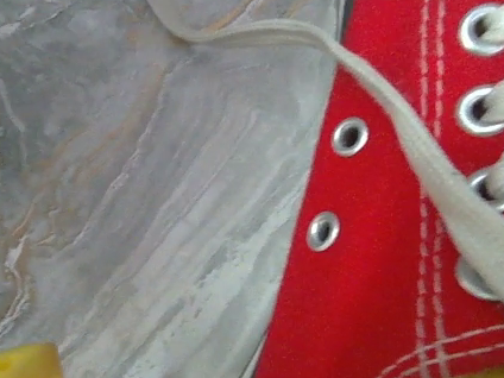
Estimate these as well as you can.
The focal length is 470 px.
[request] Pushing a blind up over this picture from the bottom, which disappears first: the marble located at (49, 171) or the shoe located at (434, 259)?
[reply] the shoe
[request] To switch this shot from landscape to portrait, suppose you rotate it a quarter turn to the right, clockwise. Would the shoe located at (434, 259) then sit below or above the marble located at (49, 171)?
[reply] below
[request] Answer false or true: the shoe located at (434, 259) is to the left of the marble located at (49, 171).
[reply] false
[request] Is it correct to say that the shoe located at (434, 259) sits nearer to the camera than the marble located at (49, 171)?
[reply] yes
